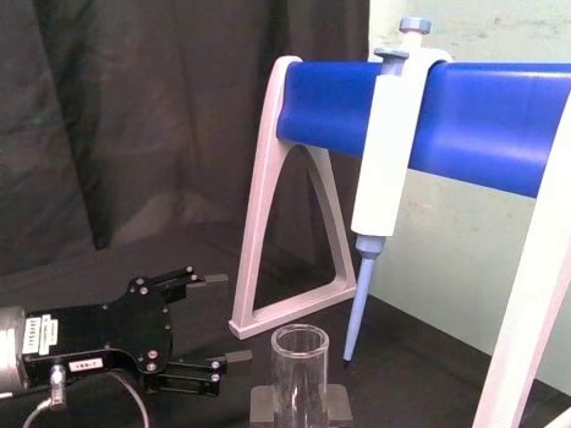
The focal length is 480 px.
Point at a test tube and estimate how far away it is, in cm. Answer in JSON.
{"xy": [300, 417], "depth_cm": 14.2}
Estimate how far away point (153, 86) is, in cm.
70.9
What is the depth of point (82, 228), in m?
0.725
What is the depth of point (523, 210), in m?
0.691
